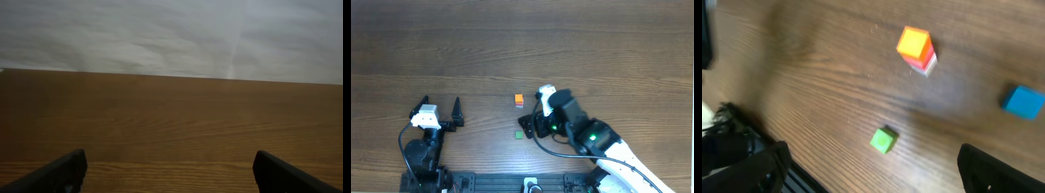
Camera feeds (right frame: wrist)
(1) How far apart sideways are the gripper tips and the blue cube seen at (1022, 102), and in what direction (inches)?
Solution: Right by 6.0 inches.
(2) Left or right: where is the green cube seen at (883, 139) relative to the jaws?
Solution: Right.
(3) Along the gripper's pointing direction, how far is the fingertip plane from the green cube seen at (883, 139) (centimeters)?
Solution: 10.9 centimeters.
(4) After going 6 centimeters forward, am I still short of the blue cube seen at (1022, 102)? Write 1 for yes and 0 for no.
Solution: 1
